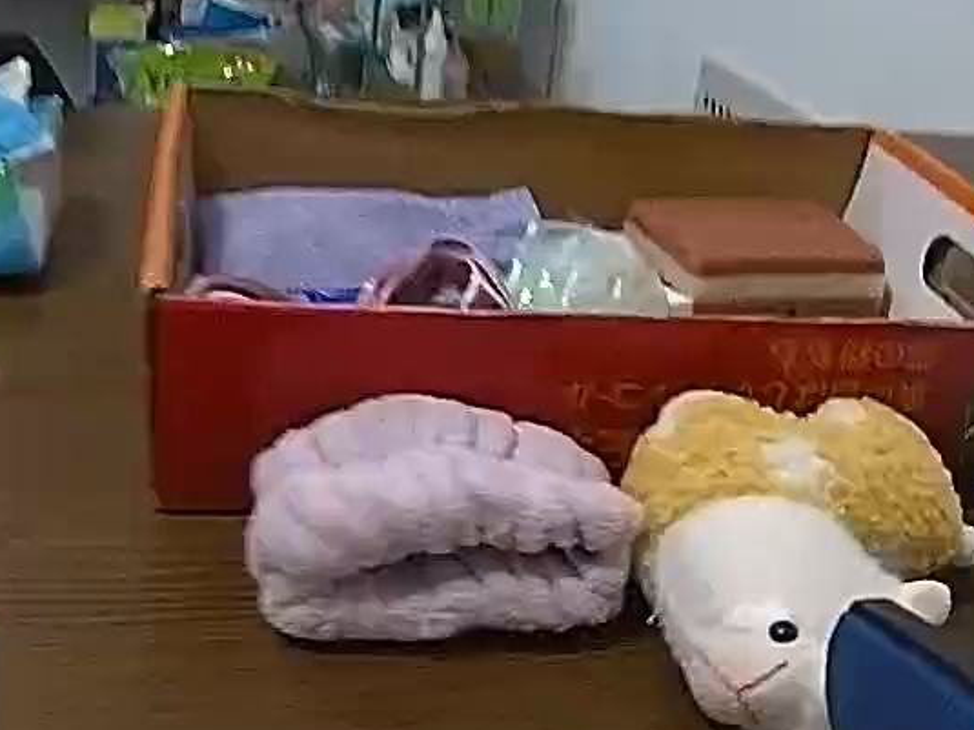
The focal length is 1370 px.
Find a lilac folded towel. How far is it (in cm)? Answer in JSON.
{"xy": [437, 541], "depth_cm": 33.2}
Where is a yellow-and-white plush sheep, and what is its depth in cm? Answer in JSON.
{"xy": [783, 559], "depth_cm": 31.2}
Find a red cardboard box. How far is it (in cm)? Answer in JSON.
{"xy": [326, 355], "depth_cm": 37.2}
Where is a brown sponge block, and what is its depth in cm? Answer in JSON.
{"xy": [756, 250], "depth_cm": 55.4}
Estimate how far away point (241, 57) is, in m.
2.945
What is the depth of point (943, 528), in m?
0.363
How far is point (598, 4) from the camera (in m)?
2.182
